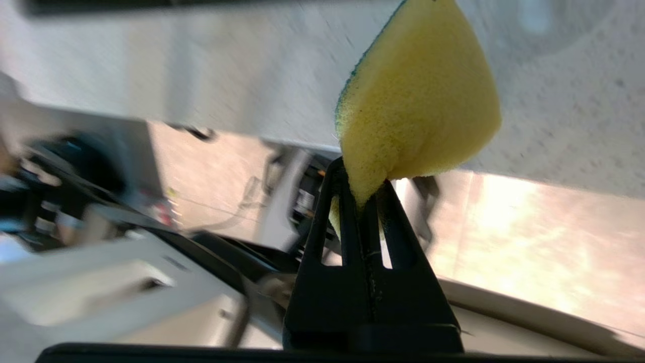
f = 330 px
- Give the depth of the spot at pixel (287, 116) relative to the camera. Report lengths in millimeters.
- In this image, the depth of the spot at pixel (287, 116) is roughly 250 millimeters.
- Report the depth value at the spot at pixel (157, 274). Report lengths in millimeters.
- The distance from the camera to the spot at pixel (157, 274) is 407 millimeters.
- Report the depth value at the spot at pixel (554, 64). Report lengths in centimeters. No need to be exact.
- In camera coordinates, the spot at pixel (554, 64) has a depth of 17 centimeters.
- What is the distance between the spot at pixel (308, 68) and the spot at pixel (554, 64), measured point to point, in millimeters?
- A string stretched from the spot at pixel (308, 68) to the spot at pixel (554, 64) would measure 150 millimeters.
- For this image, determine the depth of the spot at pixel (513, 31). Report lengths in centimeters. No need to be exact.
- The range from the camera to the spot at pixel (513, 31) is 18 centimeters.
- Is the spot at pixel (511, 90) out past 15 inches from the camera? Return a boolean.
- false
